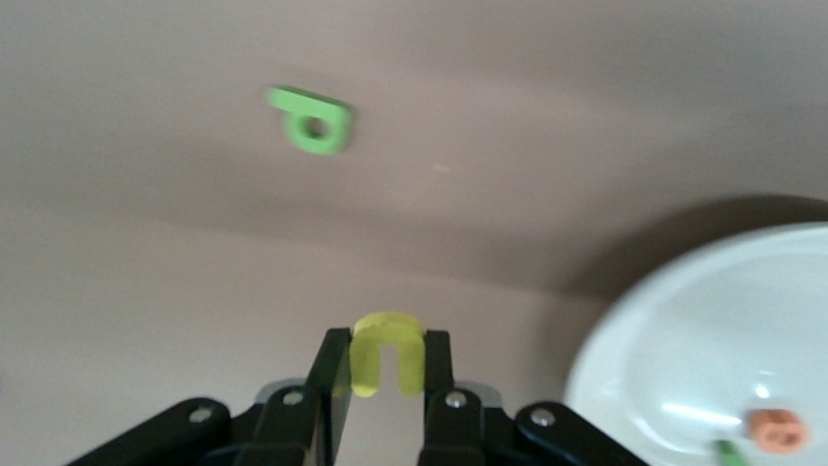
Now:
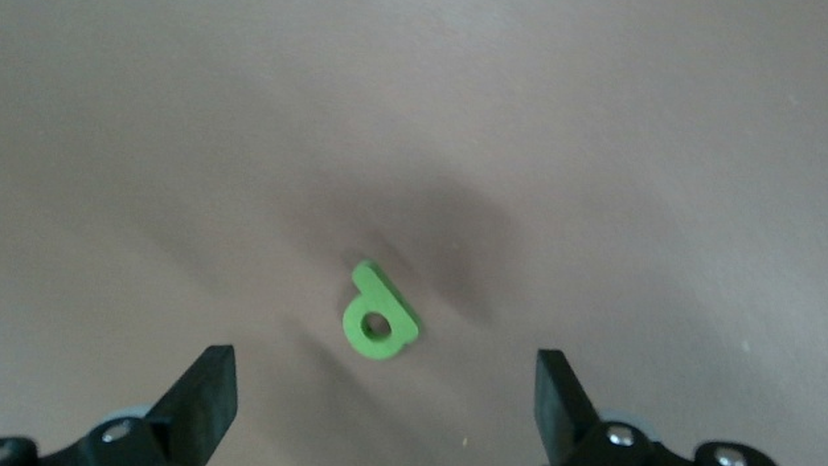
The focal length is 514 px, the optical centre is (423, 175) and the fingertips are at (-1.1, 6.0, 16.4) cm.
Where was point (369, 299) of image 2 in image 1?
[298, 112]
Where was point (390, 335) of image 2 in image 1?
[329, 126]
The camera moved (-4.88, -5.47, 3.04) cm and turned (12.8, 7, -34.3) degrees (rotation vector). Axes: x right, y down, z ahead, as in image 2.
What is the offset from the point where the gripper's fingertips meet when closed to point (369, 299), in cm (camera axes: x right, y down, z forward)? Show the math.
Match in image 1: (298, 112)
Lens distortion: small
Corrected for the turn = (298, 112) rotated by (-12.8, -7, 34.3) degrees = (261, 141)
Shift in y = 141 - 299 = -158 px
Pixels from centre = 141 - 175 = -34 px
Depth = (focal length * move down - pixels from centre * move ahead) / shift = (514 * (-5.47) - (-34) * 3.04) / (-158) = (-2811.58 - (-103.36)) / (-158) = -2708.22 / (-158) = 17.1 cm
Right of the camera = (x - centre x) * depth / focal length = (369 - 423) * 17.1 / 514 = -1.8 cm
Down from the camera = (y - centre y) * depth / focal length = (299 - 175) * 17.1 / 514 = 4.1 cm
Offset = (right, down, depth) - fingertips = (-1.8, 4.1, 17.1) - (-1.1, 6.0, 16.4) = (-0.7, -1.9, 0.7) cm
Is that point where the fingertips would close? maybe
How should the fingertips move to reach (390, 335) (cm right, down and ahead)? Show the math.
Match in image 1: (329, 126)
Lens distortion: small
Corrected for the turn = (329, 126) rotated by (-12.8, -7, 34.3) degrees = (278, 171)
Shift in y = 171 - 335 = -164 px
Pixels from centre = 171 - 175 = -4 px
Depth = (focal length * move down - pixels from centre * move ahead) / shift = (514 * (-5.47) - (-4) * 3.04) / (-164) = (-2811.58 - (-12.16)) / (-164) = -2799.42 / (-164) = 17.1 cm
Right of the camera = (x - centre x) * depth / focal length = (390 - 423) * 17.1 / 514 = -1.1 cm
Down from the camera = (y - centre y) * depth / focal length = (335 - 175) * 17.1 / 514 = 5.3 cm
Offset = (right, down, depth) - fingertips = (-1.1, 5.3, 17.1) - (-1.1, 6.0, 16.4) = (0.0, -0.7, 0.7) cm
Is that point where the fingertips would close? maybe
